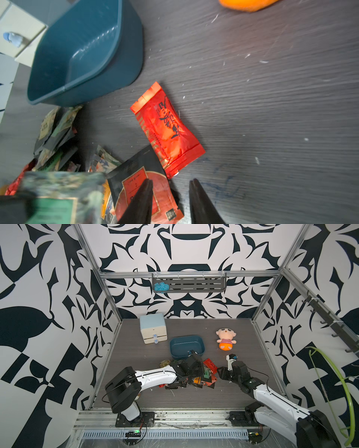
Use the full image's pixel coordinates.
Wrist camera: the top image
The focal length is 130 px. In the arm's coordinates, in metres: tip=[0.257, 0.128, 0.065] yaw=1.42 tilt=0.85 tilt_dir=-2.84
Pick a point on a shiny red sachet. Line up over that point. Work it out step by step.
Shiny red sachet: at (167, 128)
Where the gripper would land: (174, 184)
Error right in the image ≈ -0.028 m
Error up in the image ≈ 0.047 m
Image right, in the arm's axes = (cos(yaw), sin(yaw)) = (cos(1.42), sin(1.42)) = (0.150, 0.989)
Image up, in the arm's axes = (-sin(yaw), cos(yaw)) = (-0.989, 0.150)
Move = error right × image right + error up × image up = -0.028 × (0.150, 0.989) + 0.047 × (-0.989, 0.150) = (-0.051, -0.021) m
New position = tip + move = (0.257, 0.128) + (-0.051, -0.021) = (0.206, 0.107) m
Distance to move = √((-0.051)² + (-0.021)²) = 0.055 m
Lined up to begin with (within 0.02 m)? 0.055 ≥ 0.02, so no
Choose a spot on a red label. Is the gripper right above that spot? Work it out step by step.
Red label: at (134, 182)
Where the gripper would land: (174, 184)
Error right in the image ≈ -0.074 m
Error up in the image ≈ -0.012 m
Image right, in the arm's axes = (cos(yaw), sin(yaw)) = (cos(1.42), sin(1.42)) = (0.150, 0.989)
Image up, in the arm's axes = (-sin(yaw), cos(yaw)) = (-0.989, 0.150)
Move = error right × image right + error up × image up = -0.074 × (0.150, 0.989) + (-0.012) × (-0.989, 0.150) = (0.001, -0.075) m
New position = tip + move = (0.257, 0.128) + (0.001, -0.075) = (0.258, 0.053) m
Distance to move = √(0.001² + (-0.075)²) = 0.075 m
Lined up (within 0.02 m)? 0.075 ≥ 0.02, so no
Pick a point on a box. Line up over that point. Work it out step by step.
Box: at (83, 48)
Where the gripper would land: (174, 184)
Error right in the image ≈ -0.257 m
Error up in the image ≈ 0.240 m
Image right, in the arm's axes = (cos(yaw), sin(yaw)) = (cos(1.42), sin(1.42)) = (0.150, 0.989)
Image up, in the arm's axes = (-sin(yaw), cos(yaw)) = (-0.989, 0.150)
Move = error right × image right + error up × image up = -0.257 × (0.150, 0.989) + 0.240 × (-0.989, 0.150) = (-0.276, -0.218) m
New position = tip + move = (0.257, 0.128) + (-0.276, -0.218) = (-0.019, -0.090) m
Distance to move = √((-0.276)² + (-0.218)²) = 0.352 m
Lined up to begin with (within 0.02 m)? 0.352 ≥ 0.02, so no
